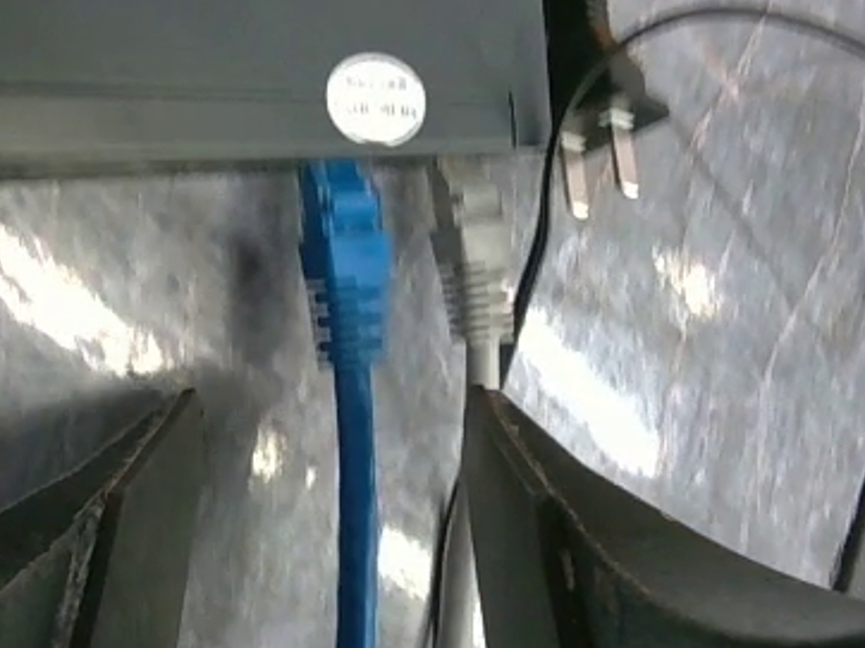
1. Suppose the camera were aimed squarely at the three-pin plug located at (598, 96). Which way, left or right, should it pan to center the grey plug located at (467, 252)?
left
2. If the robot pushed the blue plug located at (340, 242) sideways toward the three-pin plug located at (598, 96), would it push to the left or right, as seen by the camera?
right
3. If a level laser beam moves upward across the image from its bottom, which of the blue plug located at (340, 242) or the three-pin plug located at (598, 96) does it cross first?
the blue plug
